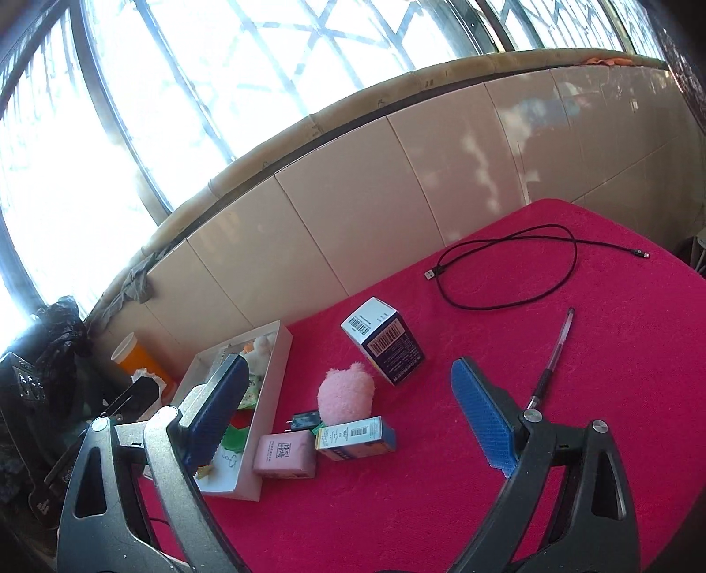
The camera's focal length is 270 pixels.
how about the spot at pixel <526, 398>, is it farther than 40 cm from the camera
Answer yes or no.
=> no
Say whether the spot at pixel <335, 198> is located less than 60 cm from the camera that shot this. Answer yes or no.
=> yes
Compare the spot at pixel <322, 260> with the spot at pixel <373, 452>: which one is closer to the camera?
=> the spot at pixel <373, 452>
